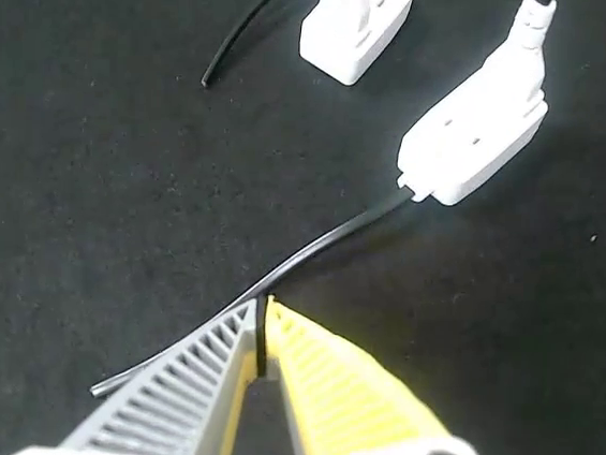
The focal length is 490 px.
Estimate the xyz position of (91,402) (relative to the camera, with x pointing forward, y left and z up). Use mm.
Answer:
(165, 72, -60)

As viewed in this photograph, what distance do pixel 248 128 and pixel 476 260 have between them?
105 millimetres

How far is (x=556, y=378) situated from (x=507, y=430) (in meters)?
0.023

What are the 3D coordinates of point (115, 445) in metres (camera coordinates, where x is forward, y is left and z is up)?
(0.077, 0.030, -0.035)

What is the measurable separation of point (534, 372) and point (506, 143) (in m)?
0.076

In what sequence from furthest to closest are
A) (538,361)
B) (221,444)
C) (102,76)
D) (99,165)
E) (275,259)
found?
(102,76), (99,165), (275,259), (538,361), (221,444)

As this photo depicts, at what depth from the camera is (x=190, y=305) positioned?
0.576 ft

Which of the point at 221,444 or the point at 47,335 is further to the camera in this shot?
the point at 47,335

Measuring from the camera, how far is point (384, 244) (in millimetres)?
179

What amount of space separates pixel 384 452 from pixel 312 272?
10.4 centimetres

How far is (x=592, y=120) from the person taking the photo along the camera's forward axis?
0.629ft

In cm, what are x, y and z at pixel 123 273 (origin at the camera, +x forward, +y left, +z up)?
(18.3, 6.8, -1.7)

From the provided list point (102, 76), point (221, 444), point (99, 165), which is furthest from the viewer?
point (102, 76)

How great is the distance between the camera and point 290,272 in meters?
0.177

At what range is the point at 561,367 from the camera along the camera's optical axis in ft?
0.514

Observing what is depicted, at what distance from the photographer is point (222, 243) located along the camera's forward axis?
185mm

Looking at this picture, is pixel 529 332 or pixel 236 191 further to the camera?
pixel 236 191

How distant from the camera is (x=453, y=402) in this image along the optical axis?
0.508 ft

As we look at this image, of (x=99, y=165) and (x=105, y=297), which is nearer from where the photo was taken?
(x=105, y=297)

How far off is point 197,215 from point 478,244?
0.345 ft

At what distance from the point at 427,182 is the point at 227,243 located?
0.076 meters

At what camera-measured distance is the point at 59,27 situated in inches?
9.49

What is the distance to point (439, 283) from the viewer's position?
0.171 m
